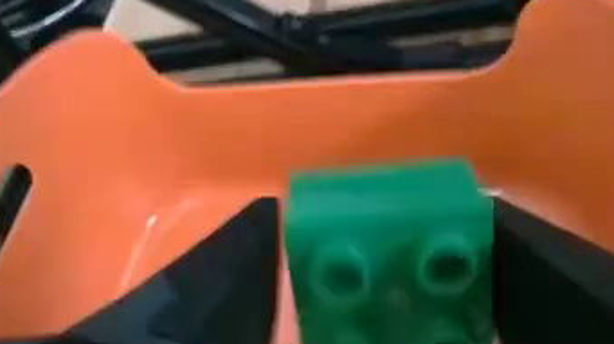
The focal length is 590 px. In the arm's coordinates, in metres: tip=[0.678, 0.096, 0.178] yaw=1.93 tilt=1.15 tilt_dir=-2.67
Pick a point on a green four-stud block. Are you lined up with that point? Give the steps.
Green four-stud block: at (391, 267)
Spot straight below the gripper: (386, 218)
Error right in the image ≈ 0.002 m
Error up in the image ≈ -0.016 m
Image right, in the arm's axes = (cos(yaw), sin(yaw)) = (cos(1.93), sin(1.93)) = (-0.352, 0.936)
Image up, in the arm's axes = (-sin(yaw), cos(yaw)) = (-0.936, -0.352)
Move = error right × image right + error up × image up = 0.002 × (-0.352, 0.936) + (-0.016) × (-0.936, -0.352) = (0.014, 0.008) m
New position = tip + move = (0.678, 0.096) + (0.014, 0.008) = (0.692, 0.104) m
Distance to move = √(0.014² + 0.008²) = 0.016 m
Lined up (within 0.02 m)? 0.016 < 0.02, so yes
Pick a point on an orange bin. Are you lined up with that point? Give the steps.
Orange bin: at (87, 137)
Spot straight below the gripper: (386, 218)
Error right in the image ≈ -0.156 m
Error up in the image ≈ 0.130 m
Image right, in the arm's axes = (cos(yaw), sin(yaw)) = (cos(1.93), sin(1.93)) = (-0.352, 0.936)
Image up, in the arm's axes = (-sin(yaw), cos(yaw)) = (-0.936, -0.352)
Move = error right × image right + error up × image up = -0.156 × (-0.352, 0.936) + 0.130 × (-0.936, -0.352) = (-0.067, -0.192) m
New position = tip + move = (0.678, 0.096) + (-0.067, -0.192) = (0.611, -0.096) m
Distance to move = √((-0.067)² + (-0.192)²) = 0.203 m
Lined up (within 0.02 m)? 0.203 ≥ 0.02, so no
